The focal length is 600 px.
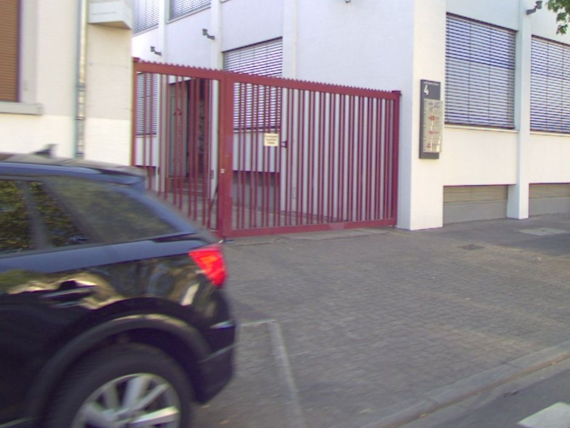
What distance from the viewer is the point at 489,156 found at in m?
13.0

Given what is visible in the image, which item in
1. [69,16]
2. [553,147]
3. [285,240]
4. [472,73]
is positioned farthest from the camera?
[553,147]

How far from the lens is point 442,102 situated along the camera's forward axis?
1172cm

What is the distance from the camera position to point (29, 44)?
7509 mm

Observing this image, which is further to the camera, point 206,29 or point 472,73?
point 206,29

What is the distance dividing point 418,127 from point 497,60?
3.20m

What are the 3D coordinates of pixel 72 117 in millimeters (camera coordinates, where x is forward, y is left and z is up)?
(7878, 2703, 1206)

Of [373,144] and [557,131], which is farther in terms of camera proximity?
[557,131]

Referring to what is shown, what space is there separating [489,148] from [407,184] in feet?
8.67

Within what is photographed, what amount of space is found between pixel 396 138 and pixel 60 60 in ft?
21.2

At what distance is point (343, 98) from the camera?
13.1 m

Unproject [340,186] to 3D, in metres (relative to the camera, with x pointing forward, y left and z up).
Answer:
(10.95, -1.04, 0.49)

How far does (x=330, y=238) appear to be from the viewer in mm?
10190

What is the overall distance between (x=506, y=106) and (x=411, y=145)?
3484 mm

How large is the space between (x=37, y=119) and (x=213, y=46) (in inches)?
423

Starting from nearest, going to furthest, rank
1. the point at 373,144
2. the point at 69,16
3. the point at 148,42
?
the point at 69,16, the point at 373,144, the point at 148,42

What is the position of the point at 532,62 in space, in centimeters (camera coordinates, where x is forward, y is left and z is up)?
(1361, -591, 345)

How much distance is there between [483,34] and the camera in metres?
12.8

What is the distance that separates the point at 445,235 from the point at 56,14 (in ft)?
23.4

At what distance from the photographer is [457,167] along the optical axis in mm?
12448

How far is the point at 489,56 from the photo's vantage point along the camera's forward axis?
509 inches

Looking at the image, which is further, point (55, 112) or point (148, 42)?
point (148, 42)

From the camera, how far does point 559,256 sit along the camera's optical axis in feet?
29.0
